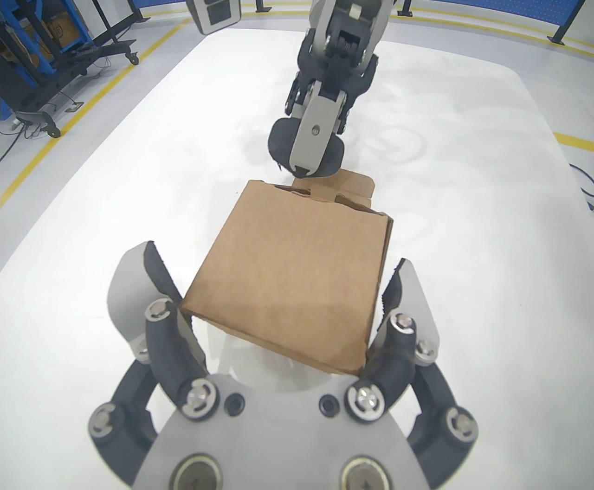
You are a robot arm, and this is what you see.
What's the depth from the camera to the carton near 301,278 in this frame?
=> 9.6 cm
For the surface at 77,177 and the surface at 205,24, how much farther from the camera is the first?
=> 9.9 cm
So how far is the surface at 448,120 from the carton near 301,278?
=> 33.2 cm
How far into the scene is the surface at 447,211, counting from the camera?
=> 21.3 cm
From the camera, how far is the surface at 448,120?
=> 27.9 cm
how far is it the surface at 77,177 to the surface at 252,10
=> 315.5 cm
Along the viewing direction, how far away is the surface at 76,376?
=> 15.2 cm
